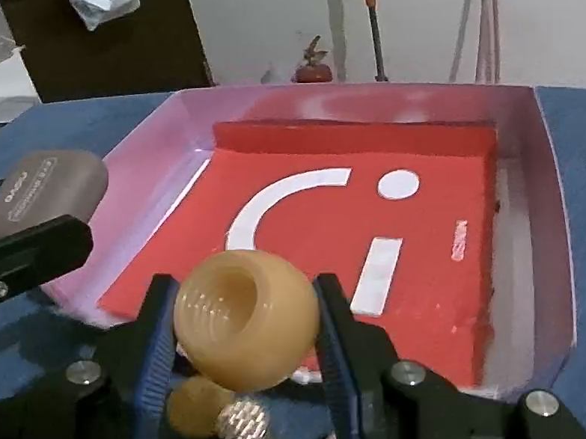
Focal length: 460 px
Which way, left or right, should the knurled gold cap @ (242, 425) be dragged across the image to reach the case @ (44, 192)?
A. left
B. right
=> A
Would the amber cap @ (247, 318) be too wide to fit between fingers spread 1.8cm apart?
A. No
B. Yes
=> B
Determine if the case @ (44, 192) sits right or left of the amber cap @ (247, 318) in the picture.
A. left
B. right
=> A
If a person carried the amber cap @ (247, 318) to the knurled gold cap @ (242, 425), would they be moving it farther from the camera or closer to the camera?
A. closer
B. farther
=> B
